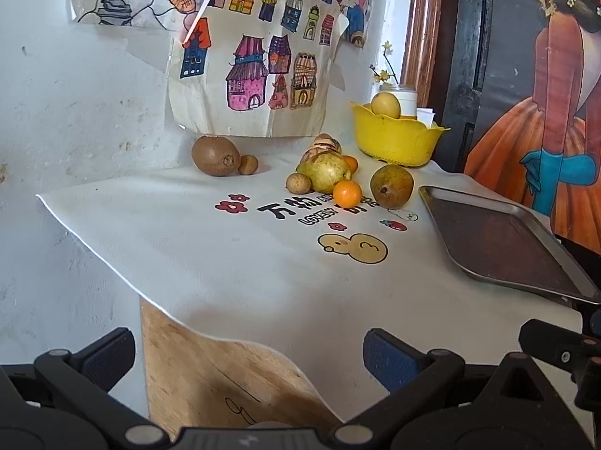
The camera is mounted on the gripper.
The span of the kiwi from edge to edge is 0.060 m.
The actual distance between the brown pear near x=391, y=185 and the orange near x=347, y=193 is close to 0.057 m.
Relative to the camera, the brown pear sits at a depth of 0.387 m.
